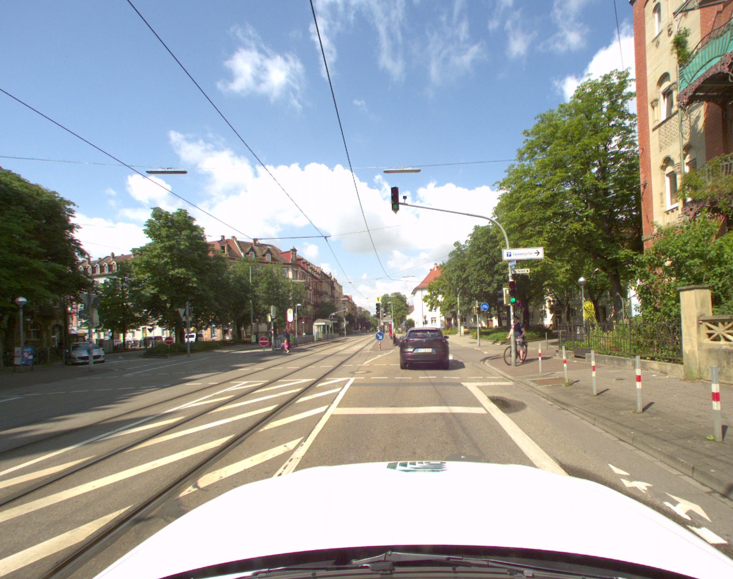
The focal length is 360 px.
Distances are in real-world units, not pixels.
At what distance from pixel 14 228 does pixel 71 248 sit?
11.0 meters

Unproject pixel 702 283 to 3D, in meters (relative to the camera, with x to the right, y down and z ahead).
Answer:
(7.35, -0.16, 7.13)

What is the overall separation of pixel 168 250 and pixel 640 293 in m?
38.8

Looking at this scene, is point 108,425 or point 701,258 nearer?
point 108,425

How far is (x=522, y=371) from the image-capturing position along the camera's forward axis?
10937 mm

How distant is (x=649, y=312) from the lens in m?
8.95

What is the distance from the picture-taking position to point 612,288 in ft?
67.7

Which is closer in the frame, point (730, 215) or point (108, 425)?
point (108, 425)

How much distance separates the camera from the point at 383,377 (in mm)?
10679

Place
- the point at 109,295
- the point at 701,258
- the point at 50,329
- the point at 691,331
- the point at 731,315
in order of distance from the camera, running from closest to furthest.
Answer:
the point at 731,315 → the point at 691,331 → the point at 701,258 → the point at 50,329 → the point at 109,295

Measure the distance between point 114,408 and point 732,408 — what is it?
11.4 meters

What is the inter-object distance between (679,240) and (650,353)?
2926mm

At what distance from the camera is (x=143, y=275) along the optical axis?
1312 inches

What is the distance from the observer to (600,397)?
244 inches

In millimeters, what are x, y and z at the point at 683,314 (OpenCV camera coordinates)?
(7195, 540, 7378)

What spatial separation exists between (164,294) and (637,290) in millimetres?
35483

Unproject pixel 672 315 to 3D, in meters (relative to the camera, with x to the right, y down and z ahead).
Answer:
(7.61, 0.62, 8.12)

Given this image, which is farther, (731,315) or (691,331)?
(691,331)

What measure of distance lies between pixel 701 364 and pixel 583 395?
119 inches

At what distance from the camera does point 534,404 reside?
21.4 feet

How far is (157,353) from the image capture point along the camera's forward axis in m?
32.7

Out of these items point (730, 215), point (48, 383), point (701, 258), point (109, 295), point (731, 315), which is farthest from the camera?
point (109, 295)

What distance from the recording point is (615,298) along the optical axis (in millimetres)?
20243
